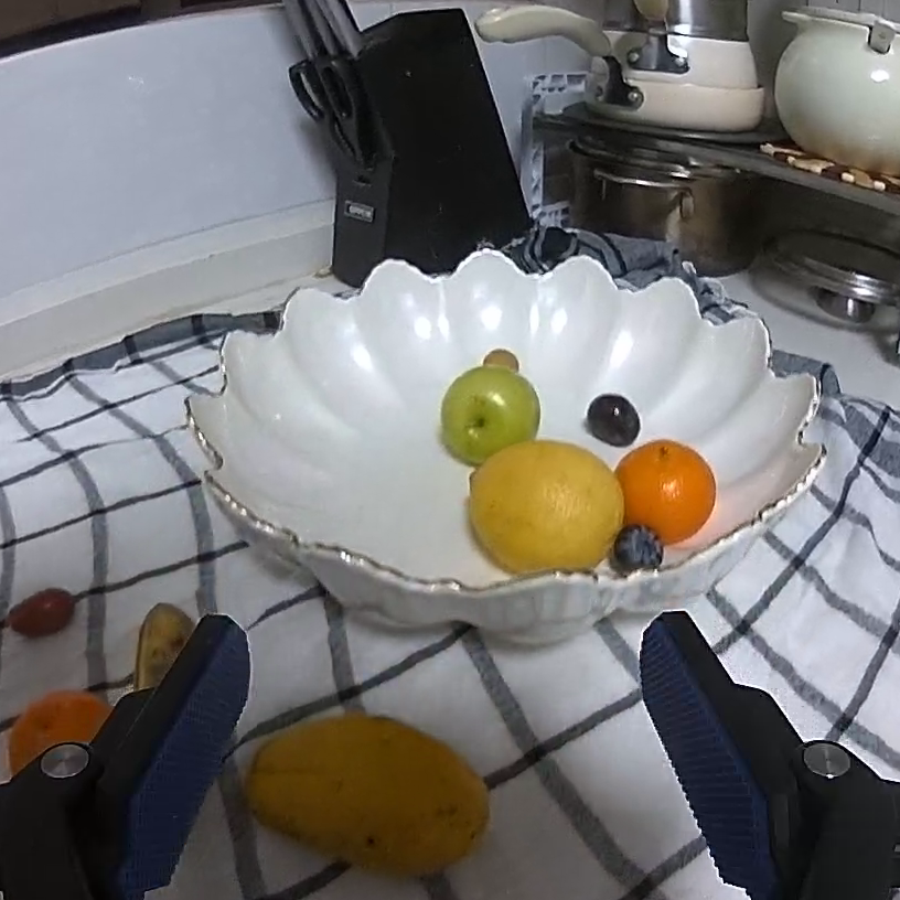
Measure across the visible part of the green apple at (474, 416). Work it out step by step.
Real span ≈ 5.1 cm
Endpoints: (439, 434), (533, 387)
Span in the image = sqrt((533 - 439)^2 + (434 - 387)^2) = 105 px
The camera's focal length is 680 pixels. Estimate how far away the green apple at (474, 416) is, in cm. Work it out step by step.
Distance from the camera = focal length * real span / span in the image = 680 * 5.1 / 105 = 33.0 cm
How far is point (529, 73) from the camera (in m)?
0.59
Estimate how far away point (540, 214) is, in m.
0.66
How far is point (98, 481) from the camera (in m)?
0.35
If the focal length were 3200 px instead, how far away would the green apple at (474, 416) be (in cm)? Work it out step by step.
Distance from the camera = focal length * real span / span in the image = 3200 * 5.1 / 105 = 155.4 cm
